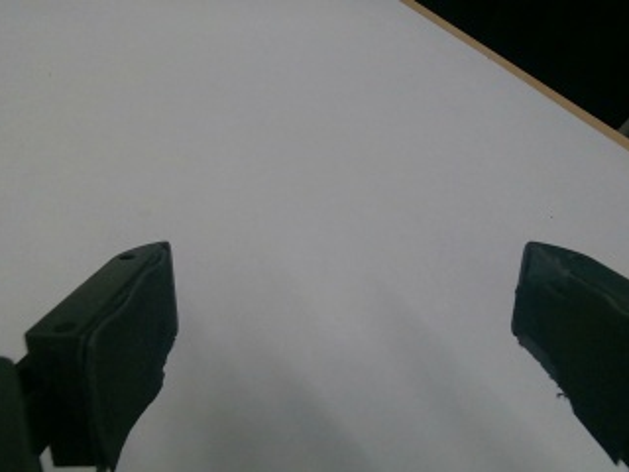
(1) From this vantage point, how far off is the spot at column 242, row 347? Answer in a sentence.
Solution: The spot at column 242, row 347 lies at roughly 5.3 inches from the camera.
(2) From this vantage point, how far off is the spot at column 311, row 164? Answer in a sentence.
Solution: The spot at column 311, row 164 lies at roughly 8.2 inches from the camera.
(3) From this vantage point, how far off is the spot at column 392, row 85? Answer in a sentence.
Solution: The spot at column 392, row 85 lies at roughly 11.7 inches from the camera.
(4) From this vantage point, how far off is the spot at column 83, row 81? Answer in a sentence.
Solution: The spot at column 83, row 81 lies at roughly 7.9 inches from the camera.
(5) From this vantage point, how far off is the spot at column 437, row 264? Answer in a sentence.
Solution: The spot at column 437, row 264 lies at roughly 7.4 inches from the camera.
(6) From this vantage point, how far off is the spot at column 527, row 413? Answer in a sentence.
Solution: The spot at column 527, row 413 lies at roughly 5.9 inches from the camera.
